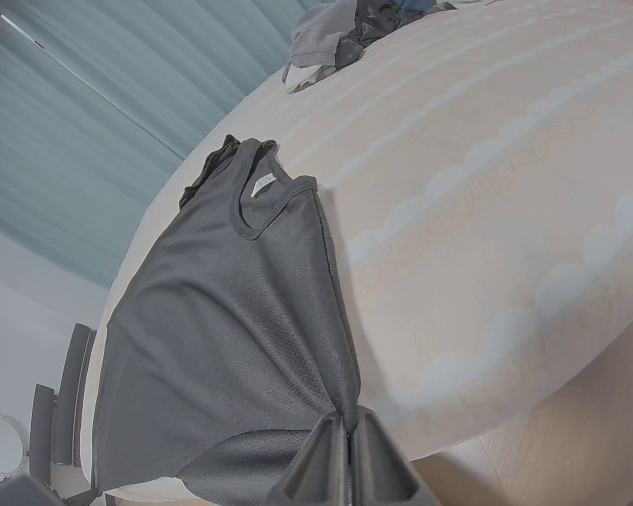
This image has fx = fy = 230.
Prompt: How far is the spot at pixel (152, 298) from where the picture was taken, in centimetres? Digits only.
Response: 28

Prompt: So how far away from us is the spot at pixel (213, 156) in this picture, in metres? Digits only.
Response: 0.40

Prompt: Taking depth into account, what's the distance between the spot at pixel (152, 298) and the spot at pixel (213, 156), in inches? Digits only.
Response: 10

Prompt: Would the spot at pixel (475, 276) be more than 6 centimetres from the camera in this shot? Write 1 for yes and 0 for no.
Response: 1

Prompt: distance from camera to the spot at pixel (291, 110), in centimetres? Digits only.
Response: 36

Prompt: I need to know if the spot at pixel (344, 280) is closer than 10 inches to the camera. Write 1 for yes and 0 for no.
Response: 1

